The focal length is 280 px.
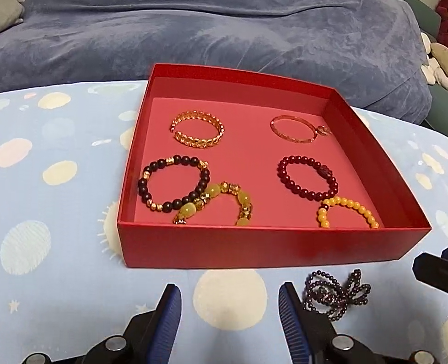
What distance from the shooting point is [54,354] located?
0.403ft

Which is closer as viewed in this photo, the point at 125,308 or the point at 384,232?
the point at 125,308

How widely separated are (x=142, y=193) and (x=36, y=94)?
0.265 m

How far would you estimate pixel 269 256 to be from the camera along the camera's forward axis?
18.3 cm

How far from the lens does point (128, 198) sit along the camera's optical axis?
178 millimetres

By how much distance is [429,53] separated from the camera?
1.326 m

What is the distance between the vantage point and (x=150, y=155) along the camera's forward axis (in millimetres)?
260

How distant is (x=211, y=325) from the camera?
0.158 meters

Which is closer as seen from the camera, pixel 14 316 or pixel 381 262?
pixel 14 316

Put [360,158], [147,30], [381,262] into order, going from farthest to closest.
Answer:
1. [147,30]
2. [360,158]
3. [381,262]

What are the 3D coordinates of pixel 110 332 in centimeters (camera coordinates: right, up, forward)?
(-7.0, -8.9, 14.3)

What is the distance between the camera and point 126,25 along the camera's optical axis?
2.409ft

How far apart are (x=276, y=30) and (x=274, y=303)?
1.049 metres

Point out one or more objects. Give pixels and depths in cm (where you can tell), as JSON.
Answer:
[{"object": "dark purple bead string", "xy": [337, 291]}, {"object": "blue-grey cover", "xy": [182, 1], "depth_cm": 94.8}, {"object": "red open box", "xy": [264, 250], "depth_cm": 17.6}]

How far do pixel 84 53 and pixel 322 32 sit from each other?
87.2cm

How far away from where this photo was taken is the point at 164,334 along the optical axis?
88 mm

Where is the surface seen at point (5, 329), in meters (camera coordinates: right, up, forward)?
(-0.145, -0.090, 0.123)

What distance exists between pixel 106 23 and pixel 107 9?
0.243m
